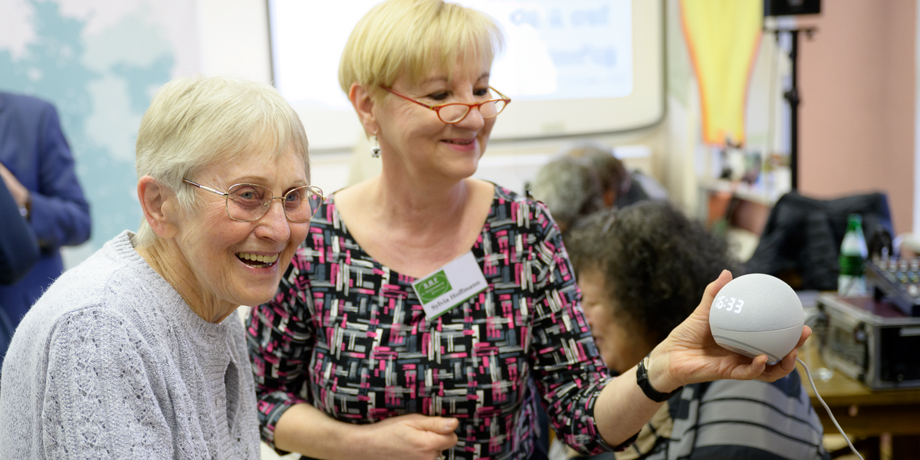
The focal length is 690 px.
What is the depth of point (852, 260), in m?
2.775
